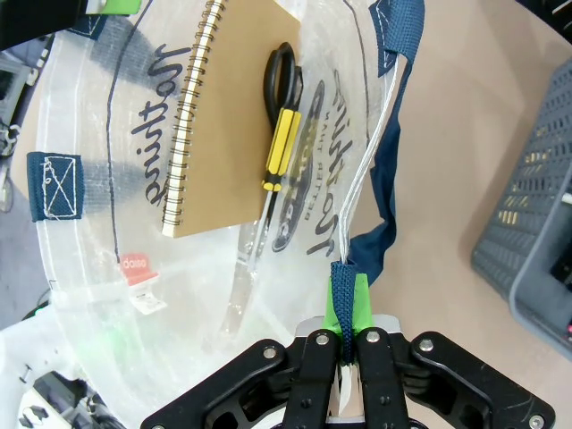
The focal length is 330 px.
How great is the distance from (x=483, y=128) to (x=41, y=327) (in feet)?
2.404

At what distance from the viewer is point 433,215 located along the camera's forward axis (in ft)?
1.065

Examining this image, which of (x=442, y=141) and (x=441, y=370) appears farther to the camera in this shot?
(x=442, y=141)

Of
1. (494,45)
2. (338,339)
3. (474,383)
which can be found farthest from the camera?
(494,45)

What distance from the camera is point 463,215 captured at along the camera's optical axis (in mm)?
317

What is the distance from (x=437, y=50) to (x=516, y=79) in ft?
0.351

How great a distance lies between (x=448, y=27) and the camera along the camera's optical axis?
31.0 cm

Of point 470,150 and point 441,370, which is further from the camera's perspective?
point 470,150

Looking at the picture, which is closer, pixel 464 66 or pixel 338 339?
pixel 338 339

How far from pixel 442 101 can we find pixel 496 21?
15.6cm

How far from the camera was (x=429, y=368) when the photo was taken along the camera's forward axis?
88 millimetres

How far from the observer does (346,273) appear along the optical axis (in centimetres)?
12.4

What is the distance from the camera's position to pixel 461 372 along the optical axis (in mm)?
81

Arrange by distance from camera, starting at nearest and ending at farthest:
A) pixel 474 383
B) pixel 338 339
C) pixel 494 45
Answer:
pixel 474 383 < pixel 338 339 < pixel 494 45

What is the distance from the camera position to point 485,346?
1.023ft

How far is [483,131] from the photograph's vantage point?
30.9 cm

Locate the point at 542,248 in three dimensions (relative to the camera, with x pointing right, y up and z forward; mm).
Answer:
(300, -28, 290)

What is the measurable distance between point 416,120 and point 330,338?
0.980 ft

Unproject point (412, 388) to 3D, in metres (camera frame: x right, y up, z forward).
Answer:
(0.045, -0.056, 0.096)

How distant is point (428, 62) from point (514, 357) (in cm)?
36.8

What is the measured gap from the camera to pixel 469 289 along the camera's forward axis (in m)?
0.317

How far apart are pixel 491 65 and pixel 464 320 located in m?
0.302

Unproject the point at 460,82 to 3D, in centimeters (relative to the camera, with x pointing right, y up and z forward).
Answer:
(20.6, 16.2, 31.2)
